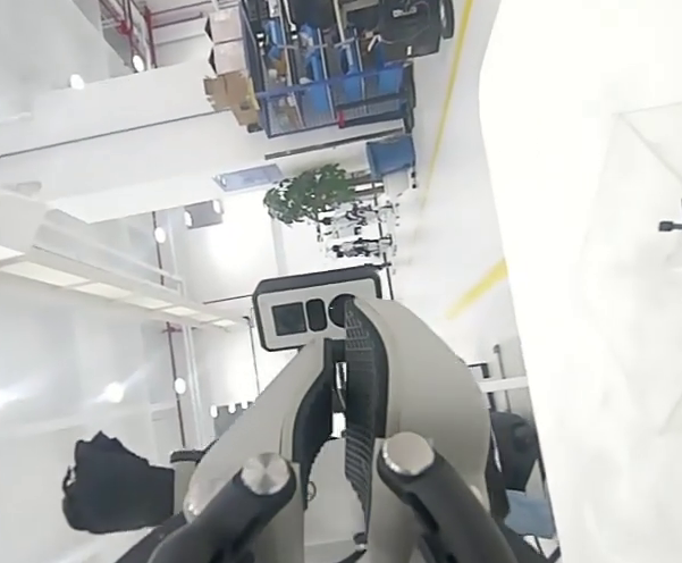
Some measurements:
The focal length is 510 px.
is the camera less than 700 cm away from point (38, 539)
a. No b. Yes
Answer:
b.
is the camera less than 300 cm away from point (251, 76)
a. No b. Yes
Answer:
a.
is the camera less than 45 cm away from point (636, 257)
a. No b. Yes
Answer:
b.
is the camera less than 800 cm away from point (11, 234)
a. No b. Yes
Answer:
b.
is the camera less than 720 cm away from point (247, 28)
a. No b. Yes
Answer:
b.
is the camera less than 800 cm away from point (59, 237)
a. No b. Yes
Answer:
b.
